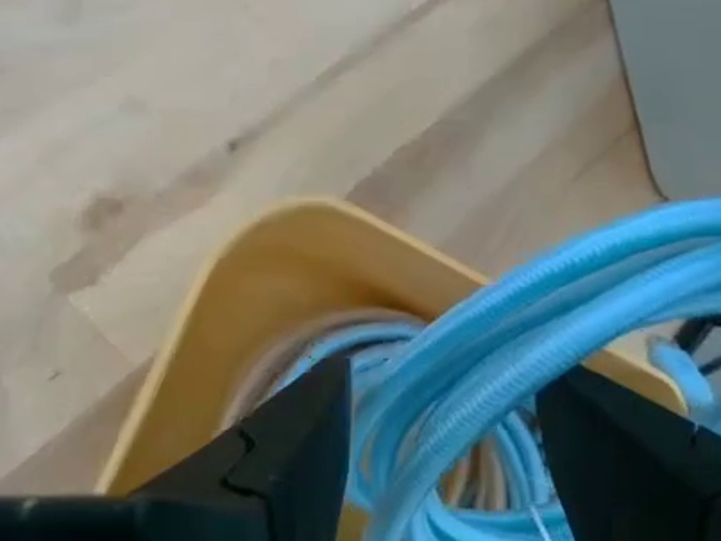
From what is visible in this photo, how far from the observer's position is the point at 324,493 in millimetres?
82

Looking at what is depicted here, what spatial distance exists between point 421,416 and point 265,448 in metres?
0.04

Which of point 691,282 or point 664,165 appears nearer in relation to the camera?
point 691,282

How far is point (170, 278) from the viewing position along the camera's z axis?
0.760 feet

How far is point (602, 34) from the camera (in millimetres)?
313

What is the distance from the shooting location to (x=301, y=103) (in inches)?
9.91

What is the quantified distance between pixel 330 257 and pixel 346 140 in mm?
65

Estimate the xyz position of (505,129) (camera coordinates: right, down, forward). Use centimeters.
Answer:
(7.3, -7.1, 28.9)

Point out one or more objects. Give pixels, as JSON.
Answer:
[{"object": "yellow bin", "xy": [213, 330]}]

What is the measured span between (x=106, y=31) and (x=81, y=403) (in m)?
0.14

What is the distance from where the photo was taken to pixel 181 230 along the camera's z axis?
0.765 ft

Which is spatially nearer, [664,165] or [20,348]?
[20,348]

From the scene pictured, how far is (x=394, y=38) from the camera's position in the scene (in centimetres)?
26.8

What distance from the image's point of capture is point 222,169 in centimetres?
23.9

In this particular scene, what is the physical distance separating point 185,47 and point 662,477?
9.08 inches

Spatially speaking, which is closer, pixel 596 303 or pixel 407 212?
pixel 596 303

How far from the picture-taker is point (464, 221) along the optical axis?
0.28 m

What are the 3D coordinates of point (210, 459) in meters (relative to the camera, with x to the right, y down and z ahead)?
(-0.017, 0.022, 0.067)
